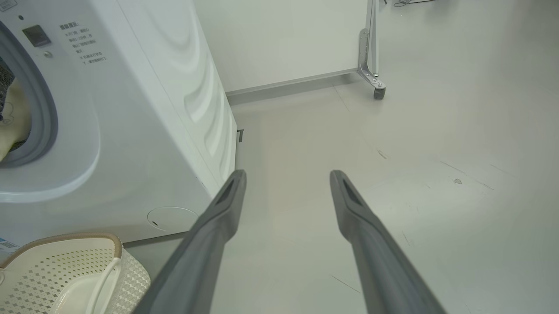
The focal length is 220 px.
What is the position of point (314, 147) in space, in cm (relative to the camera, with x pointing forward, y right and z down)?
(62.7, 10.6, -7.8)

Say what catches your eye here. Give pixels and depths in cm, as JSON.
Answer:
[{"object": "washing machine", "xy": [144, 109], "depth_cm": 26.2}]

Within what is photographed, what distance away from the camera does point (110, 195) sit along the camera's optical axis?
351mm

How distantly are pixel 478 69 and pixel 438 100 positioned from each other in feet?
1.005

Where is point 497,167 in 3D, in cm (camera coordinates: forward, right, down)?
(46.0, 48.6, -1.5)

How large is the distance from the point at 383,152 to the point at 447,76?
20.41 inches

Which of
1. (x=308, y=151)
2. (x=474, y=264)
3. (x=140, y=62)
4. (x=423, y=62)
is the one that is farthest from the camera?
(x=423, y=62)

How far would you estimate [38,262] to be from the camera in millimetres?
383

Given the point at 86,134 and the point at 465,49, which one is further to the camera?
the point at 465,49

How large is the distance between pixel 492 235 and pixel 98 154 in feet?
2.113

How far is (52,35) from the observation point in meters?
0.205

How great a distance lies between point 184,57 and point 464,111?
759mm

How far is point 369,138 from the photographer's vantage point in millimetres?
611

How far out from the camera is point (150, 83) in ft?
0.862

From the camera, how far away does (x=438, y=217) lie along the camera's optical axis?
16.06 inches

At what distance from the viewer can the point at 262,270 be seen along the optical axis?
1.293 ft

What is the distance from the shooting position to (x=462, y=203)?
1.376 feet

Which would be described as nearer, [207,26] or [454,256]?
[454,256]
